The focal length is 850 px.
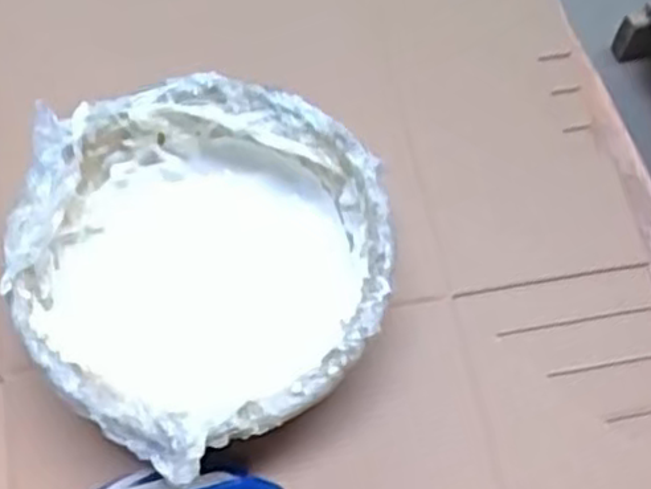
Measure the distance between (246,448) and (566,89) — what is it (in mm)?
310

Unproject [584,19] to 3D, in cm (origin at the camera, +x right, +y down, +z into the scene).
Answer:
(46.7, -40.7, 154.1)

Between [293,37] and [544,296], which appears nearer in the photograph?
[544,296]

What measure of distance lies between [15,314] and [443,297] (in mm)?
236

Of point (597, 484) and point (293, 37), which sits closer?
point (597, 484)

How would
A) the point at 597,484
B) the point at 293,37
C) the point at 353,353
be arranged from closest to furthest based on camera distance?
the point at 353,353 < the point at 597,484 < the point at 293,37

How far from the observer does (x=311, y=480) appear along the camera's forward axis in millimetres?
447

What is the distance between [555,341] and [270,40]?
0.583 metres

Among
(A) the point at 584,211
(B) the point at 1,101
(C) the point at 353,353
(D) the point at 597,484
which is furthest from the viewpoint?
(B) the point at 1,101

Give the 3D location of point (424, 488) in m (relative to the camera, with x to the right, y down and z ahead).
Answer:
(0.053, 0.131, 0.457)

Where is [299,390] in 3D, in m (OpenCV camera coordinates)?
(-0.012, 0.068, 0.398)

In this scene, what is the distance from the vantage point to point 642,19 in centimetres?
146.2

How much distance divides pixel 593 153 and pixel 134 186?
0.289 meters

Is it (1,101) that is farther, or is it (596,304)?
(1,101)

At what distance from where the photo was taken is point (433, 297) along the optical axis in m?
0.493

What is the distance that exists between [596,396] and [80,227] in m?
0.303

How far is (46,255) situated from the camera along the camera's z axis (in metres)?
0.437

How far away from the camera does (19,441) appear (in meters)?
0.467

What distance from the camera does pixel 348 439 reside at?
1.507ft

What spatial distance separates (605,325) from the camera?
494 millimetres

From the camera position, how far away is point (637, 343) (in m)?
0.490

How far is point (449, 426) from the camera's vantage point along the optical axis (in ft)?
1.540

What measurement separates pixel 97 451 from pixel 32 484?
0.039m
